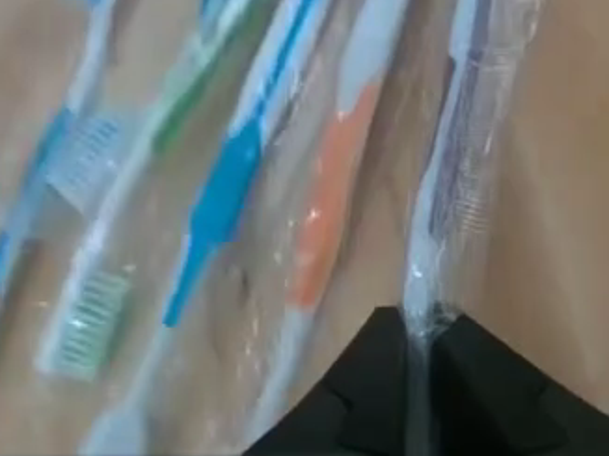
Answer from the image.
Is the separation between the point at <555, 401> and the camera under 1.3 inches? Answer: no
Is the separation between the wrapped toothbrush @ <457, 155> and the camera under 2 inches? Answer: no
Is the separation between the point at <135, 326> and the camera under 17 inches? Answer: yes
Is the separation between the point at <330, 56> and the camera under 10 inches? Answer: yes
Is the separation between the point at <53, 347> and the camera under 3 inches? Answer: no
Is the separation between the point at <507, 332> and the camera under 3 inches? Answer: no
